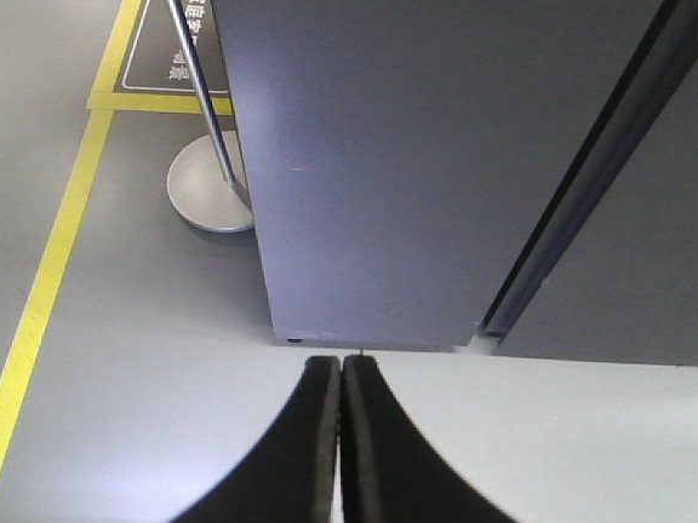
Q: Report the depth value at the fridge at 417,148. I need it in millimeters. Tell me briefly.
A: 644 millimetres from the camera.
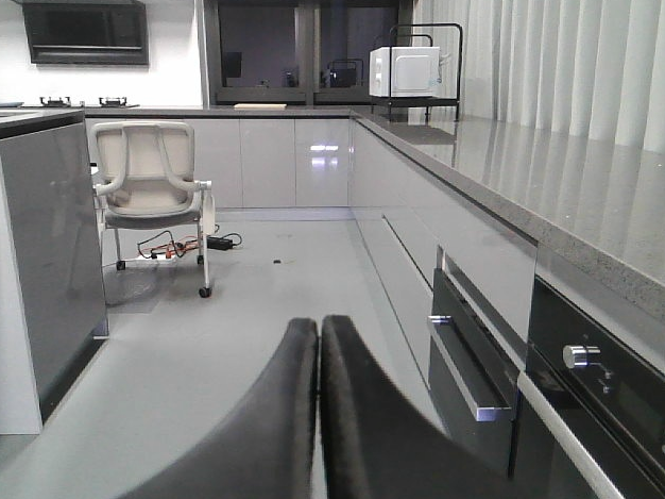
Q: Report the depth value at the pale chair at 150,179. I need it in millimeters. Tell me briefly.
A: 2390 millimetres from the camera.
